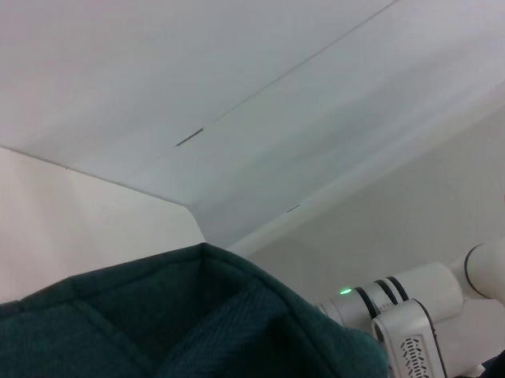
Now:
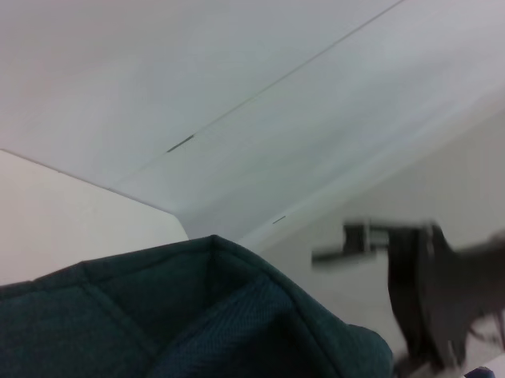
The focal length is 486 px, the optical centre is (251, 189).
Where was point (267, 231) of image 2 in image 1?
[281, 219]
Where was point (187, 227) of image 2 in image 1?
[199, 219]
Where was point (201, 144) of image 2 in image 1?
[209, 137]
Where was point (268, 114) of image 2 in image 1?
[277, 105]
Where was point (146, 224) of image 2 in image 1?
[157, 217]
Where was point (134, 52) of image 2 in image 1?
[136, 49]
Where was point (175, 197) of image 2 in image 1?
[186, 190]
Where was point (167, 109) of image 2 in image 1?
[173, 104]
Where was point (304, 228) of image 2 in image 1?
[319, 215]
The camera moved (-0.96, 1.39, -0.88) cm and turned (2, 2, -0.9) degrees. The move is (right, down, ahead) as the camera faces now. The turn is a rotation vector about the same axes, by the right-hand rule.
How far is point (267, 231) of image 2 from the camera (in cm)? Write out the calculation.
In image 1: (281, 219)
Lens distortion: small
Corrected for the turn = (281, 219) rotated by (-2, -2, 0.9) degrees = (263, 236)
Disparity in y = 236 - 231 = 5 px, too small to triangulate
Depth by eye ≈ 136.9 cm
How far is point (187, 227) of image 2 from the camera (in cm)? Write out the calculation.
In image 1: (199, 219)
Lens distortion: small
Corrected for the turn = (199, 219) rotated by (-2, -2, 0.9) degrees = (181, 235)
Disparity in y = 235 - 227 = 8 px, too small to triangulate
Depth by eye ≈ 102.2 cm
